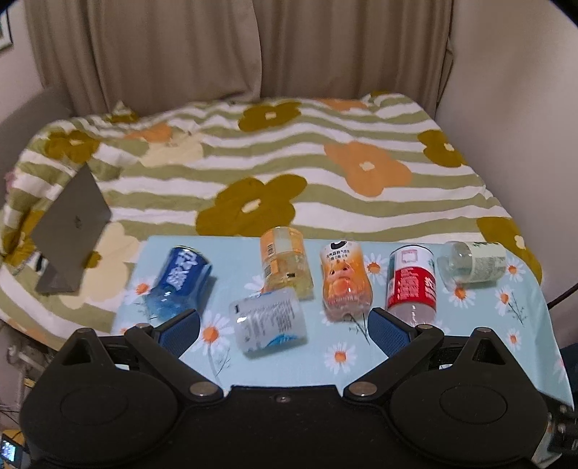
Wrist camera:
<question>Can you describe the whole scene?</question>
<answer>Several colourful can-shaped items sit on a light-blue surface with a flower pattern. Behind them is a larger surface covered in striped fabric with big flower shapes, next to a pale wall. Dark gripper parts reach in from the bottom edge.</answer>
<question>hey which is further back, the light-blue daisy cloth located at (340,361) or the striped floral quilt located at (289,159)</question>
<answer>striped floral quilt</answer>
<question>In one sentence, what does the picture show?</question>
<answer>It shows a group of colourful cans on a light-blue floral surface, seen from above a black gripper.</answer>
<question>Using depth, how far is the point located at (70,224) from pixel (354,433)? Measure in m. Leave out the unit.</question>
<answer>0.737</answer>
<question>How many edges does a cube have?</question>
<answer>A cube has twelve edges.</answer>
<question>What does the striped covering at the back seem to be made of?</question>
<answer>It seems to be made of fabric.</answer>
